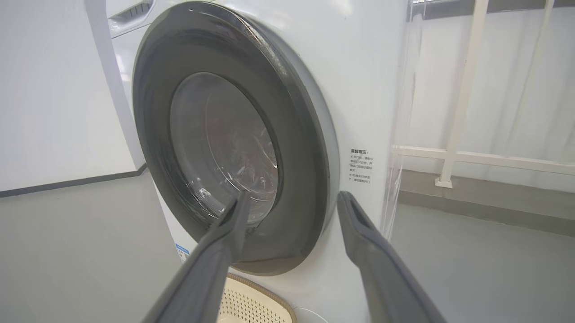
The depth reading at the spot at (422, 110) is 886 millimeters.
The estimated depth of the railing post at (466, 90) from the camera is 779 millimeters.
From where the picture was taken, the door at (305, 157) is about 273 millimeters away.
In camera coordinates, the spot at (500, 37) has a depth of 710 millimeters.
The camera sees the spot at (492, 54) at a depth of 733 millimeters.
